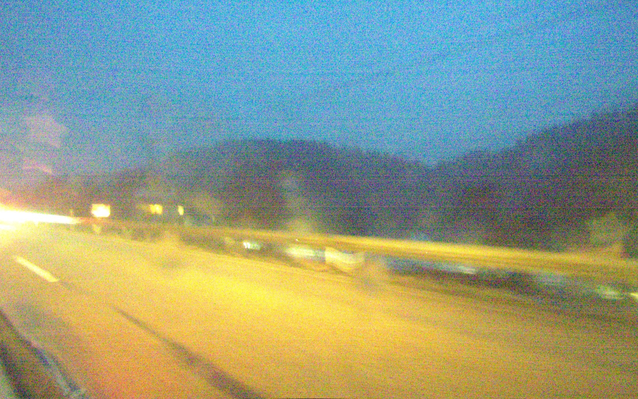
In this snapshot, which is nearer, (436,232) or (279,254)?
(436,232)

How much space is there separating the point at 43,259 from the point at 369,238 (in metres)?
9.05

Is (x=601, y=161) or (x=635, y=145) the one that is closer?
(x=635, y=145)

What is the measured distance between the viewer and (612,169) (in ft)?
56.6

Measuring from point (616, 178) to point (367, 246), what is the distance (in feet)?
59.7

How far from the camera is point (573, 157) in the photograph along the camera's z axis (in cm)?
2130

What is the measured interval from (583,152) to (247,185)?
27.3 m

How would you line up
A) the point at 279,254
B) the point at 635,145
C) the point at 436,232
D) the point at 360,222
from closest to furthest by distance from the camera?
the point at 436,232 → the point at 635,145 → the point at 279,254 → the point at 360,222

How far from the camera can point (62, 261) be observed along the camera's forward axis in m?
8.81

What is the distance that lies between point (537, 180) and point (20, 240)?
29.1 meters

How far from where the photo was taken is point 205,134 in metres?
3.04

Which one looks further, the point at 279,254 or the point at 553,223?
the point at 279,254

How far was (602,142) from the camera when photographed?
1785 cm

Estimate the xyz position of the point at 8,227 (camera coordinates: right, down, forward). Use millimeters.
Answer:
(-20127, 1874, 21831)

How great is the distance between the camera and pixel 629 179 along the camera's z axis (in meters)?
17.3

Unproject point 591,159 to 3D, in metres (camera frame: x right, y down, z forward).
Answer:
(17.62, -2.41, 21.01)

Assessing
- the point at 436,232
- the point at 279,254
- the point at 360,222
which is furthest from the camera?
the point at 360,222

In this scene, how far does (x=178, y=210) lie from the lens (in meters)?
74.4

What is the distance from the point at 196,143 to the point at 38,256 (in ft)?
33.1

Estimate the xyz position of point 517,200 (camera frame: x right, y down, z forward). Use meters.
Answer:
(12.93, 0.17, 21.08)

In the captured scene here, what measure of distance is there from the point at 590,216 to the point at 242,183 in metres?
29.7

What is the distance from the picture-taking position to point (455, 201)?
20.5 meters

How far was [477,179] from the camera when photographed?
21076 millimetres
